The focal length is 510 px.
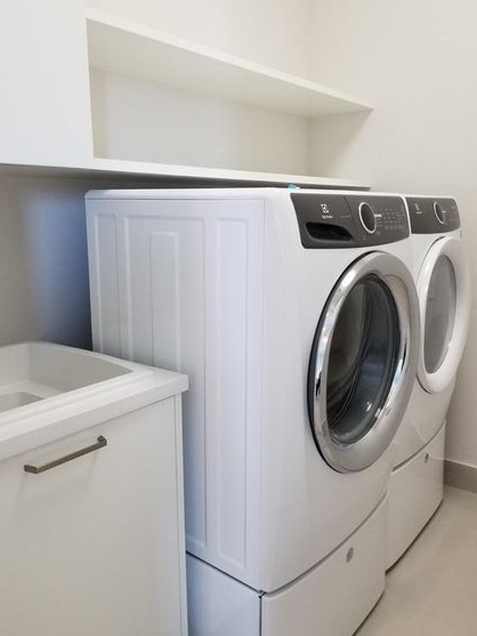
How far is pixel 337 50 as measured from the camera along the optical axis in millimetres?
2326

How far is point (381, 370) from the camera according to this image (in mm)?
1405

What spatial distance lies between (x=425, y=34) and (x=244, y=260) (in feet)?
5.33

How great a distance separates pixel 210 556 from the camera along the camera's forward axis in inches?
48.9

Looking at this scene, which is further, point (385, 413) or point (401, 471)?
point (401, 471)

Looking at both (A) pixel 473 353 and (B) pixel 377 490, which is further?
(A) pixel 473 353

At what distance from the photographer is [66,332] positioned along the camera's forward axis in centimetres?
161

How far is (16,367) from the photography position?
1386mm

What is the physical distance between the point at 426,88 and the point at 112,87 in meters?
1.28

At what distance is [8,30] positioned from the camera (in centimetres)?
91

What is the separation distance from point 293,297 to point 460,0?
1.68m

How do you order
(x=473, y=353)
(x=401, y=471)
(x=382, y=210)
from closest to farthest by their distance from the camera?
(x=382, y=210), (x=401, y=471), (x=473, y=353)

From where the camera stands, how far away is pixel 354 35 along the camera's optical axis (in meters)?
2.26

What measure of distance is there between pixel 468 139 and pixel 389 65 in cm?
48

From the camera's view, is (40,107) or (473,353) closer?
(40,107)

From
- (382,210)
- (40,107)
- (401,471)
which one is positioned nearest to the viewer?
(40,107)

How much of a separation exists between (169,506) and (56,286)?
2.57 feet

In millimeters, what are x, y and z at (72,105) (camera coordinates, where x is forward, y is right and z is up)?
(1022, -337, 430)

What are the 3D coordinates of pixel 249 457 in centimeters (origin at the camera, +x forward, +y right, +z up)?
(110, 2, -30)

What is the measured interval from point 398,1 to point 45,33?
1.72 metres

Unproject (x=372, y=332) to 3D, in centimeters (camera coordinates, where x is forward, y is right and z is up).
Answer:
(141, 37, -4)

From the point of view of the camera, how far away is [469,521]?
1.99m

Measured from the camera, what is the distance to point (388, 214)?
1.30 meters
